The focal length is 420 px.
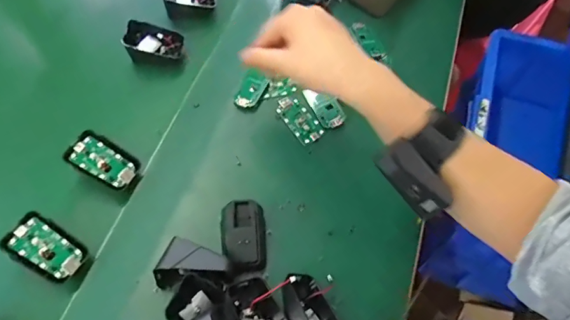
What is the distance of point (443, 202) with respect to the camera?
34.5cm

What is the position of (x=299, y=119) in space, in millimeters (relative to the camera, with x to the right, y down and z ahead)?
(17, -47, 493)

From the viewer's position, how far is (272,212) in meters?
0.441

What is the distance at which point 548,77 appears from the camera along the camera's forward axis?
0.745m

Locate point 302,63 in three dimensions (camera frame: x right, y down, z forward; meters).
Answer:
(0.016, -0.087, 0.382)

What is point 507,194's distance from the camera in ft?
1.184

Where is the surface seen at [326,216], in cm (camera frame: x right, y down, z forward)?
(4.3, 5.8, 44.1)

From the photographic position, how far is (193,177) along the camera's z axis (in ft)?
1.504

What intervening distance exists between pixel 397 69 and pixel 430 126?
1.294 feet

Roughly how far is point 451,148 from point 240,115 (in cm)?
23.9

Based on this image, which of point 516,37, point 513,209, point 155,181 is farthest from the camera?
point 516,37

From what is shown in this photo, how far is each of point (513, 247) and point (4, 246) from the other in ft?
1.488

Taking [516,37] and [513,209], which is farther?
[516,37]

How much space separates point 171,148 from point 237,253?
149 millimetres

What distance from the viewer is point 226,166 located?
0.464 m

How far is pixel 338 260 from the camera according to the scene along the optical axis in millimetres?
418

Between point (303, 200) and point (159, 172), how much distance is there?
0.158m

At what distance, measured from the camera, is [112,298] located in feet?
1.333

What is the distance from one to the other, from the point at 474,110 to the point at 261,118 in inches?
14.96

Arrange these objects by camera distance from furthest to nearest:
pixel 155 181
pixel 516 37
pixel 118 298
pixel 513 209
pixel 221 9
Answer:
pixel 516 37 > pixel 221 9 > pixel 155 181 > pixel 118 298 > pixel 513 209

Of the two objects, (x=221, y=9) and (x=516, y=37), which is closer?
(x=221, y=9)

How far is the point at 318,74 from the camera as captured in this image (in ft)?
1.237
